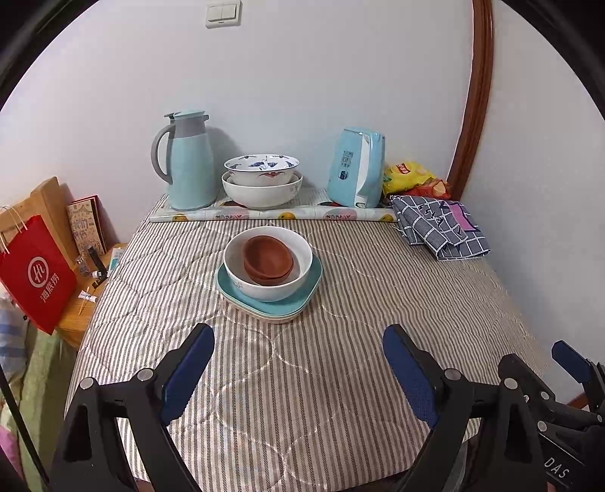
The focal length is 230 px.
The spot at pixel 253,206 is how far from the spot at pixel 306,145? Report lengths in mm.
around 257 millimetres
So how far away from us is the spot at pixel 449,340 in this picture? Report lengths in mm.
around 310 millimetres
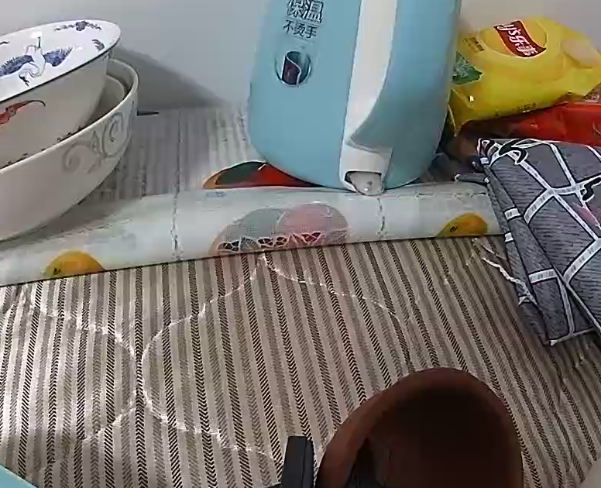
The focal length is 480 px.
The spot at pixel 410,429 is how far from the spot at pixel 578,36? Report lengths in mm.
around 403 millimetres
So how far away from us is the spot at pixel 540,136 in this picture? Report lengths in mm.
around 368 millimetres
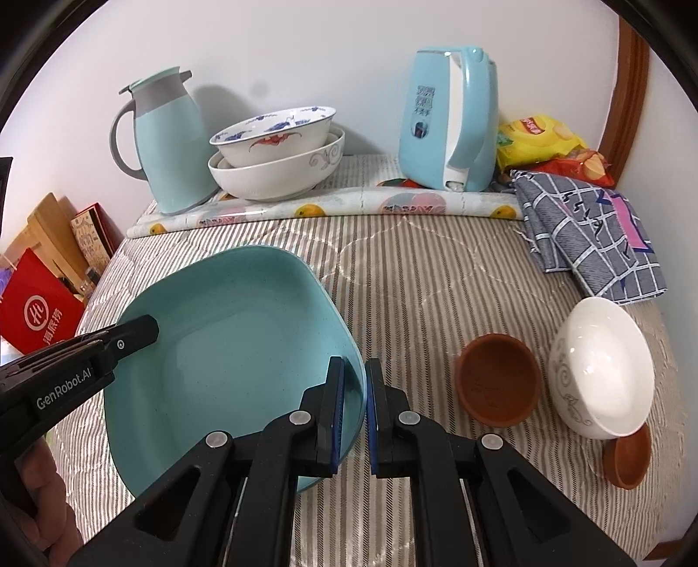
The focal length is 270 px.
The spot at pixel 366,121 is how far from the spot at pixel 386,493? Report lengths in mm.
around 501 millimetres
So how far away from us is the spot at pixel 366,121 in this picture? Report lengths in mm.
around 391 millimetres
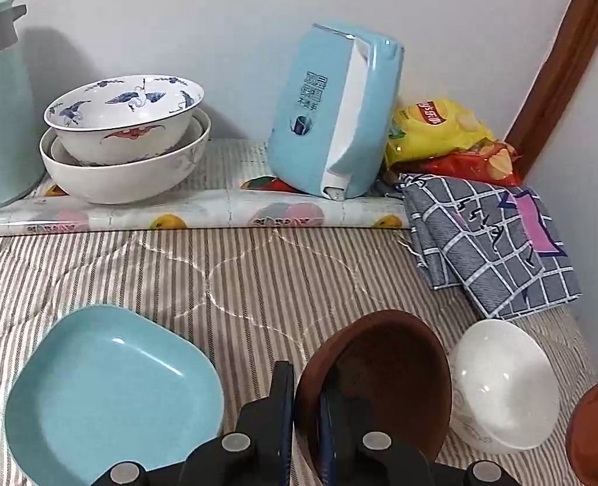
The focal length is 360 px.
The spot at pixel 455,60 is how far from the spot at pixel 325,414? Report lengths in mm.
around 590 millimetres
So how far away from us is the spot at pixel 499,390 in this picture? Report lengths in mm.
around 282 millimetres
